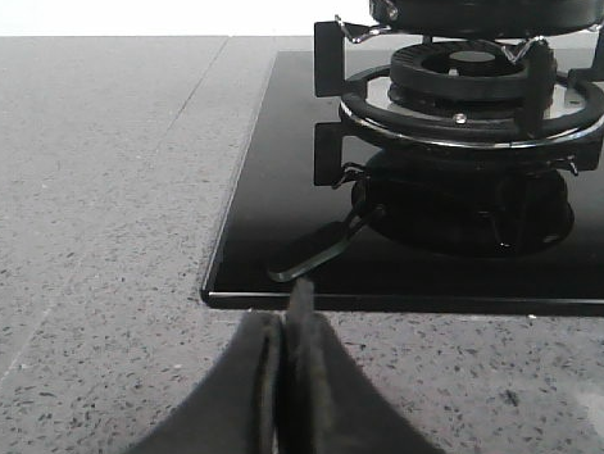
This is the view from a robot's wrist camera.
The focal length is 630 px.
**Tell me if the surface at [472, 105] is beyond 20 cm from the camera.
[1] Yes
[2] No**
[1] Yes

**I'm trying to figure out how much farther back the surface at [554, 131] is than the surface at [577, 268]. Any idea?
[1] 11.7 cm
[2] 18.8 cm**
[1] 11.7 cm

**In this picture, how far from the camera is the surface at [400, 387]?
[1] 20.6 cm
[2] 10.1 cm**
[1] 20.6 cm

